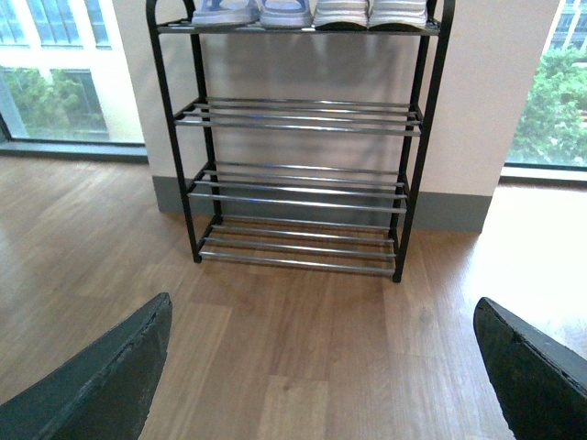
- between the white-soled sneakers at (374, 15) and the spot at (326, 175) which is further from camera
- the spot at (326, 175)
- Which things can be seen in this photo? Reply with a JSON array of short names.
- ["black metal rack", "shoes", "wooden floor", "white wall", "grey baseboard", "windows", "trees outside", "black gripper fingers"]
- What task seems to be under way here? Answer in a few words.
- Arranging shoes on a rack
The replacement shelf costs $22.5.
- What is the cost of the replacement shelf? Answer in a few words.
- $22.5
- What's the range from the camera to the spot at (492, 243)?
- 982 mm
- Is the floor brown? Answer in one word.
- Yes
